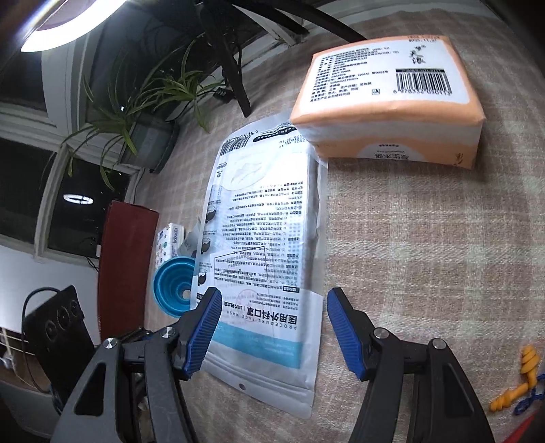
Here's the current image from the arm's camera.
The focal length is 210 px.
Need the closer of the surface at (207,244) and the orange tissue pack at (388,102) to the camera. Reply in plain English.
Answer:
Comparing the surface at (207,244) with the orange tissue pack at (388,102), the nearer to the camera is the orange tissue pack at (388,102).
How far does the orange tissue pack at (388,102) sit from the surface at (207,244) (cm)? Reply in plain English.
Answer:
The distance of the surface at (207,244) from the orange tissue pack at (388,102) is about 18.2 centimetres.
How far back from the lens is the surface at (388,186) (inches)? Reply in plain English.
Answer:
The range from the camera to the surface at (388,186) is 4.5 inches.
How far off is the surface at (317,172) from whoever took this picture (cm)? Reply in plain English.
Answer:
The estimated depth of the surface at (317,172) from the camera is 14.7 centimetres.
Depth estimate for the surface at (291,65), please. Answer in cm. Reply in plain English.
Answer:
From where the picture was taken, the surface at (291,65) is about 19.8 centimetres away.
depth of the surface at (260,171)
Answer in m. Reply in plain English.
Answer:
The depth of the surface at (260,171) is 0.174 metres.
